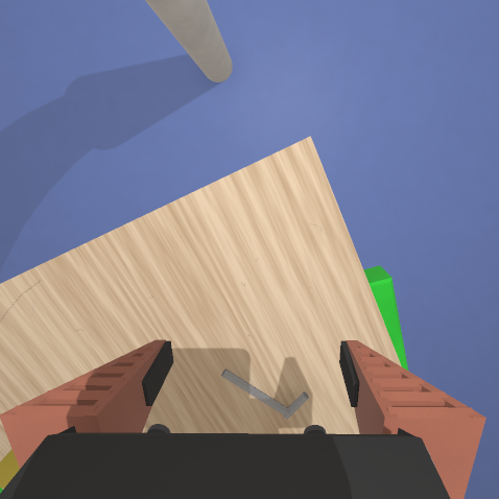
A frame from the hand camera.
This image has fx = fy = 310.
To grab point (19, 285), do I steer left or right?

left

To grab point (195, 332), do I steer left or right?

left

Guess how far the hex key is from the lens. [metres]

0.24

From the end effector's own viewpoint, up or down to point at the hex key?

down

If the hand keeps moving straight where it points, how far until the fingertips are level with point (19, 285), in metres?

0.09

